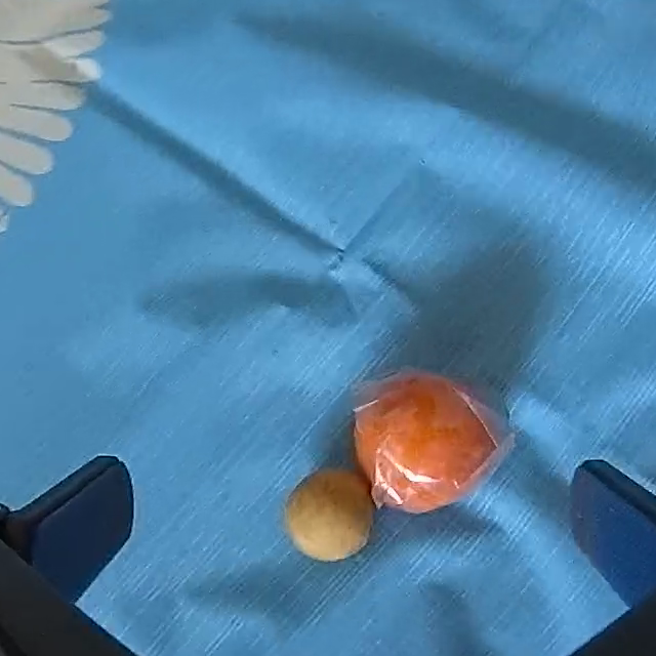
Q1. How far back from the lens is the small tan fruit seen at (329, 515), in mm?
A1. Roughly 191 millimetres from the viewpoint.

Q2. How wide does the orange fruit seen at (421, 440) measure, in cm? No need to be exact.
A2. 4 centimetres or so.

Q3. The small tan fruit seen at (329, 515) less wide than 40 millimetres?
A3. yes

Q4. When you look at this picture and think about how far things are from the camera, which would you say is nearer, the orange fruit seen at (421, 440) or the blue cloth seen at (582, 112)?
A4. The orange fruit is the nearer one.

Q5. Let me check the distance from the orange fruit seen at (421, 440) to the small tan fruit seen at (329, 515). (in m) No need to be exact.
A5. approx 0.03 metres

